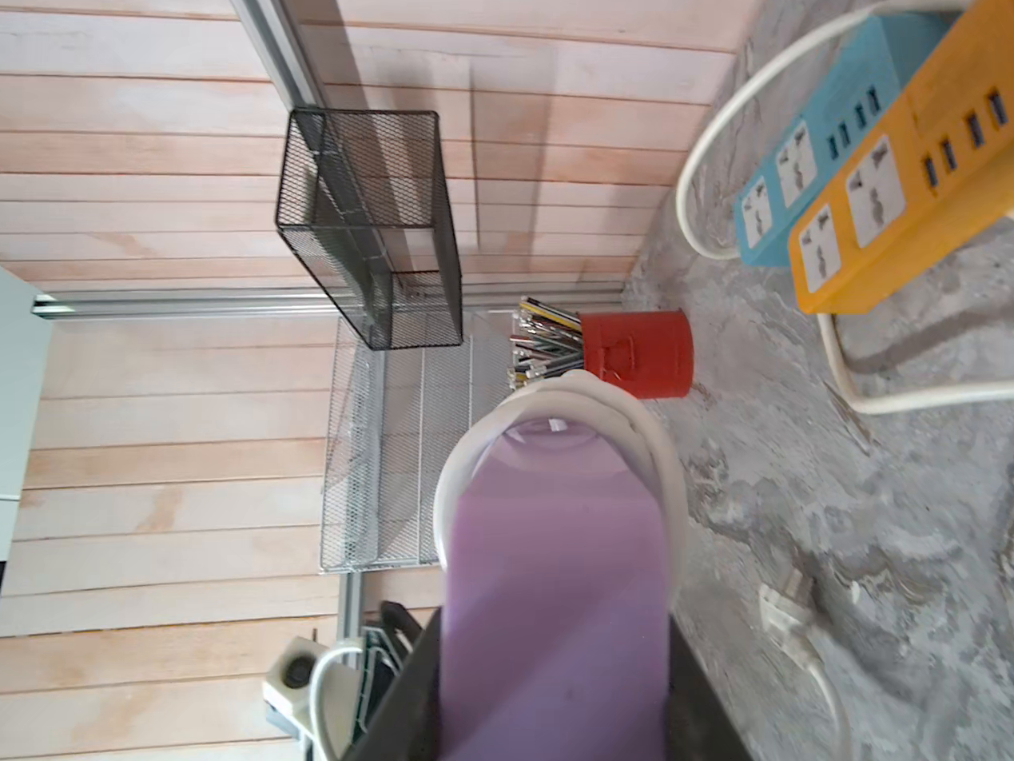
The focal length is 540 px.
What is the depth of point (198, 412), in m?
0.839
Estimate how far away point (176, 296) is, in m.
0.849
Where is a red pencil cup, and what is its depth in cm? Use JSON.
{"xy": [636, 342], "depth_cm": 55.2}
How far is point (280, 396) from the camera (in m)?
0.851
